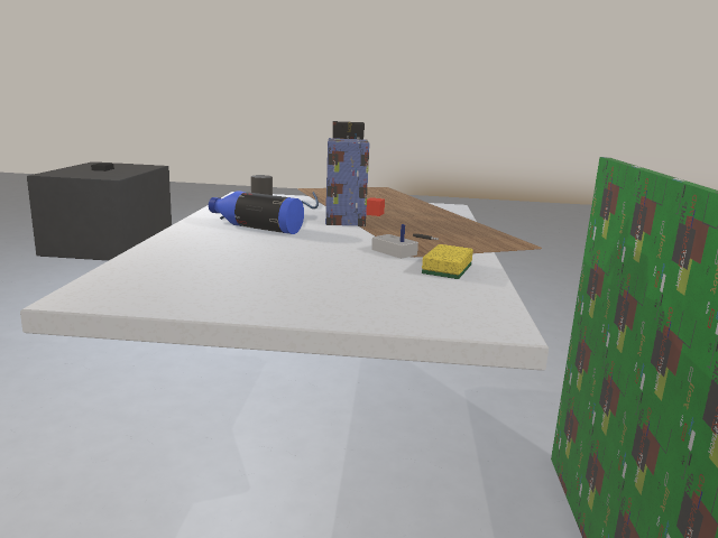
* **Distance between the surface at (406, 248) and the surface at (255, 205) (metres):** 0.293
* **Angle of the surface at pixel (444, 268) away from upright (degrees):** 1
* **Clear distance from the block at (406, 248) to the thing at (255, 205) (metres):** 0.160
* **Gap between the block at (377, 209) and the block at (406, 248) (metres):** 0.248
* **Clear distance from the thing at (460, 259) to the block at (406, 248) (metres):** 0.036
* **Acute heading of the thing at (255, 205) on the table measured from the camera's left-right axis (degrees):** 24
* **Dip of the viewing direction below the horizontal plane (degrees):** 17
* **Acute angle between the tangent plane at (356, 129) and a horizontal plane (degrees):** 59
